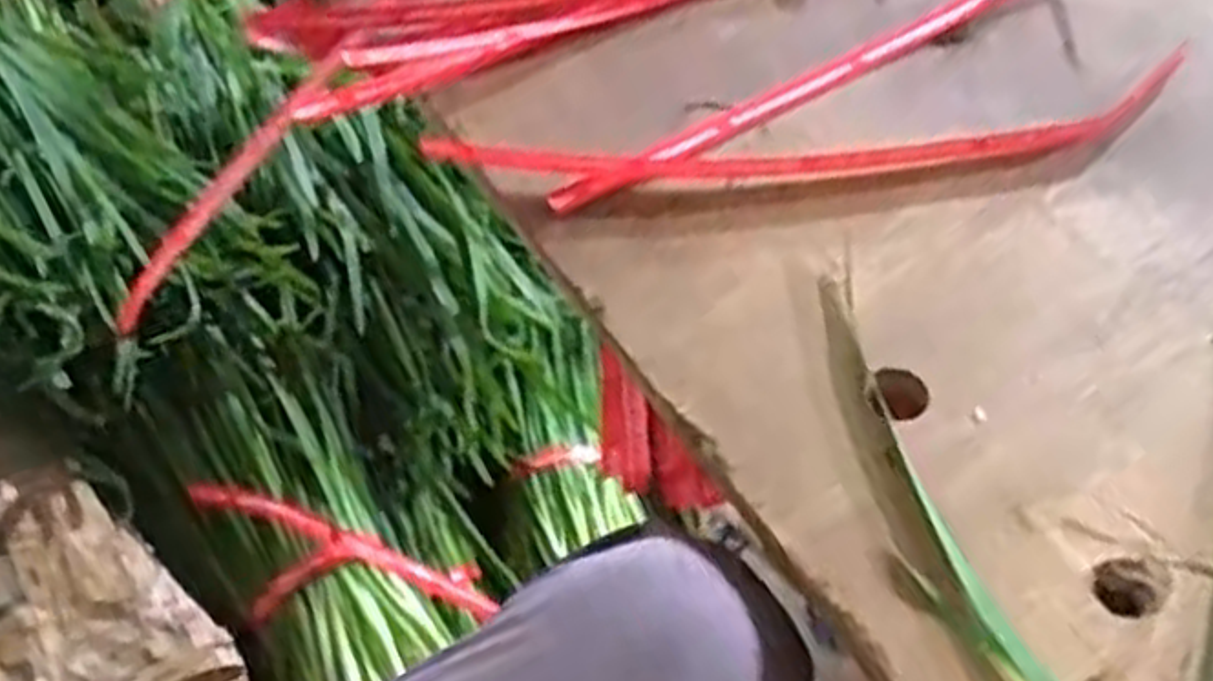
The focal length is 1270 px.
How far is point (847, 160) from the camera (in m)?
0.498
